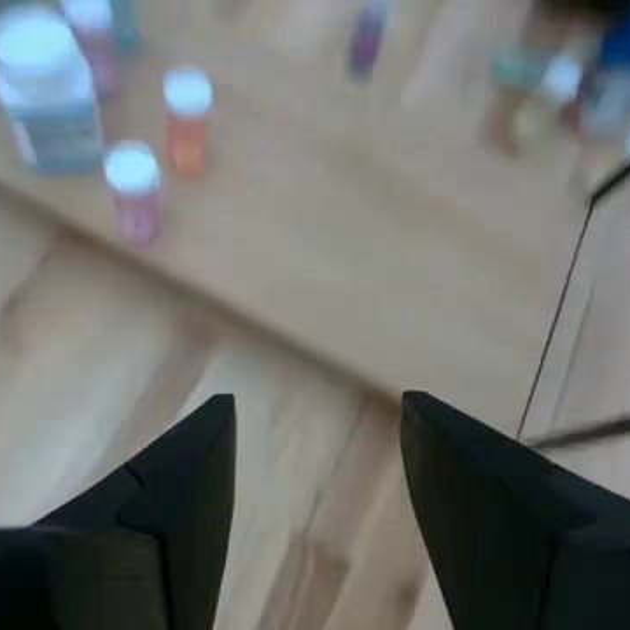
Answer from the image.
Should the TCP slide left or right to align with the vial @ x=130, y=160?

left

Along the line the hand is pointing, how far ahead of the fingertips does the vial @ x=130, y=160 lie (inches)? Roughly is fine.

8

Give me the in-plane correction for aiming the gripper at the orange medicine bottle @ x=188, y=93. Measure in inches. Roughly is fine. Use signs: + is left and down.

[2, -3]

Wrist camera view: which way, up or down, to aim the gripper at the vial @ x=130, y=160?

up

How much reach is still needed along the approach axis to get level with the orange medicine bottle @ x=188, y=93 (inches)? Roughly is fine.

9

